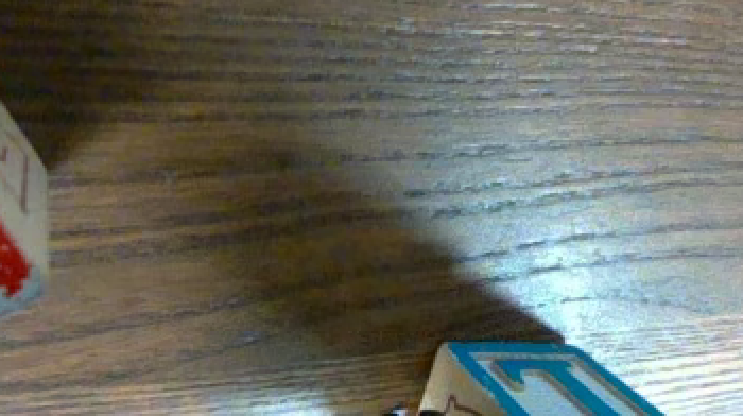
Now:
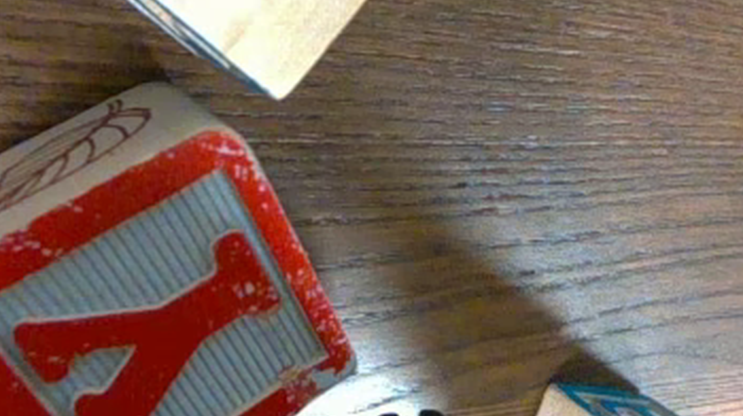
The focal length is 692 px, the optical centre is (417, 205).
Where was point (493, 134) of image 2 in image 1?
[351, 13]
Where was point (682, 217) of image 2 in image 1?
[620, 132]
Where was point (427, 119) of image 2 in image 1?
out of view
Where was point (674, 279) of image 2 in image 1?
[612, 208]
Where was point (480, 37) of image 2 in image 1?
out of view
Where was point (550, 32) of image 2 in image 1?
out of view
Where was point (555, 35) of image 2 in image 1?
out of view
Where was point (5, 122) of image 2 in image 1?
out of view
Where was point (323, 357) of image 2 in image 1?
out of view
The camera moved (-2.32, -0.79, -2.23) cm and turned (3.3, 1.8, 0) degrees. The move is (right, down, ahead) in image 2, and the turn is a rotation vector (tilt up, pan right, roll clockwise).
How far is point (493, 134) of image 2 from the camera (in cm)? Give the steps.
In image 1: (351, 13)
Lens distortion: small
Without the rotation = (351, 13) rotated by (-3.3, -1.8, 0) degrees = (330, 55)
Shift in x = 330 - 493 = -163 px
Pixels from centre = 330 - 417 = -87 px
Depth = (focal length × move right - pixels from centre × move ahead) / shift = (692 × (-2.32) - (-87) × (-2.23)) / (-163) = (-1605.44 - 194.01) / (-163) = -1799.45 / (-163) = 11.0 cm
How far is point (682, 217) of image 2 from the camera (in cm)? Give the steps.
In image 1: (620, 132)
Lens distortion: small
Without the rotation = (620, 132) rotated by (-3.3, -1.8, 0) degrees = (596, 173)
Shift in x = 596 - 682 = -86 px
Pixels from centre = 596 - 417 = 179 px
Depth = (focal length × move right - pixels from centre × move ahead) / shift = (692 × (-2.32) - 179 × (-2.23)) / (-86) = (-1605.44 - (-399.17)) / (-86) = -1206.27 / (-86) = 14.0 cm
